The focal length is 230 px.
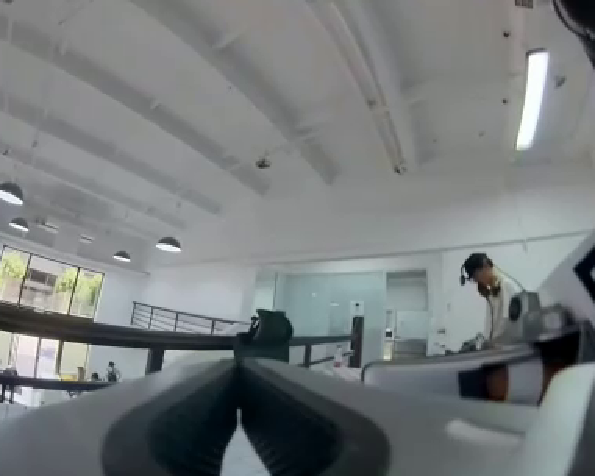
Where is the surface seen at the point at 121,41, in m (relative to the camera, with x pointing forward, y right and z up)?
(1.600, -1.695, 2.169)

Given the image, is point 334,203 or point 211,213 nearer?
point 334,203

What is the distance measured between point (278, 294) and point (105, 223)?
4431 mm

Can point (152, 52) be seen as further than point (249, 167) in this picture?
No

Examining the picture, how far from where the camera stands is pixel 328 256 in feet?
12.036

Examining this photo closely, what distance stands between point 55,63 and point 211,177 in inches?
114.82

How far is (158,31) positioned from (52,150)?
9.901ft

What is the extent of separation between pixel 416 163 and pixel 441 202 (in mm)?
625

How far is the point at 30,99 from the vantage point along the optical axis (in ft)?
5.452

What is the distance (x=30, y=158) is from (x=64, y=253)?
2.267 meters

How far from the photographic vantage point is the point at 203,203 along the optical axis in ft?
14.761

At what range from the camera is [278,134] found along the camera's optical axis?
314.4 cm

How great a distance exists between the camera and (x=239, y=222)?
4.624 metres

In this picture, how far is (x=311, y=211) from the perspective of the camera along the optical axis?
4.044 m

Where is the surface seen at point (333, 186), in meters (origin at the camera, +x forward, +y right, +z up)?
(4.006, 0.613, 0.855)

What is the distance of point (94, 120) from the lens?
7.919ft

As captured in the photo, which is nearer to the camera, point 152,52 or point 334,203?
point 152,52

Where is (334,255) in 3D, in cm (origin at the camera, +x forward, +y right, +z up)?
(363.5, 56.7, -25.6)

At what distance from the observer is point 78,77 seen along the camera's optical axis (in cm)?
166.3

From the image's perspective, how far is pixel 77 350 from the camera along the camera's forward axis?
3723mm

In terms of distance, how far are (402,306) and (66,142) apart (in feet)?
21.826
